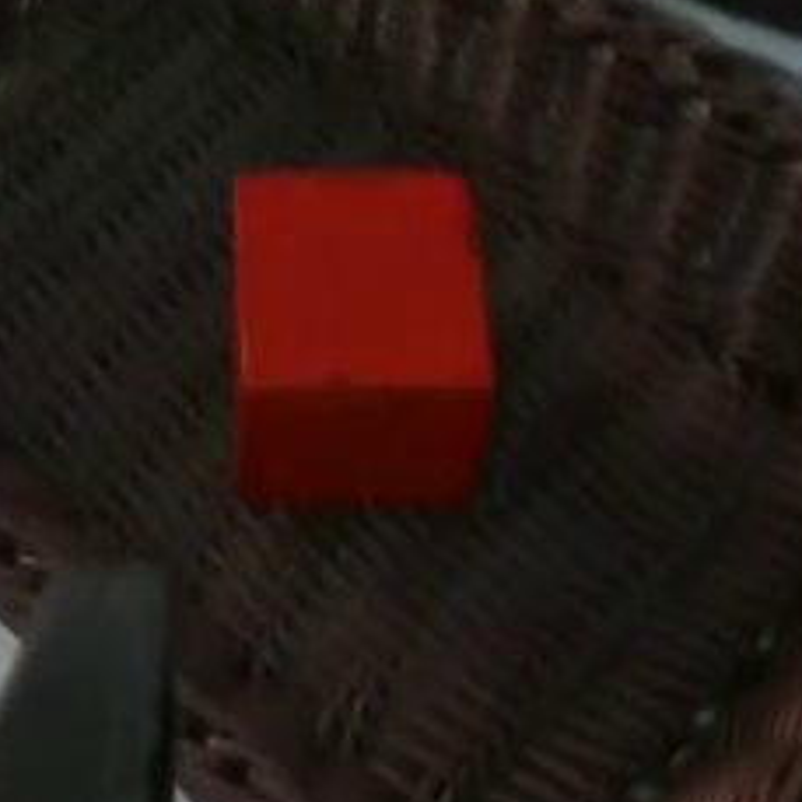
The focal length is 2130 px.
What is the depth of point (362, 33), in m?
0.505
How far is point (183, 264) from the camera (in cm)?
48.2
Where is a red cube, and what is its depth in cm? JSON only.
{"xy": [362, 337], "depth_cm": 41.1}
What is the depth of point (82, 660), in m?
0.101
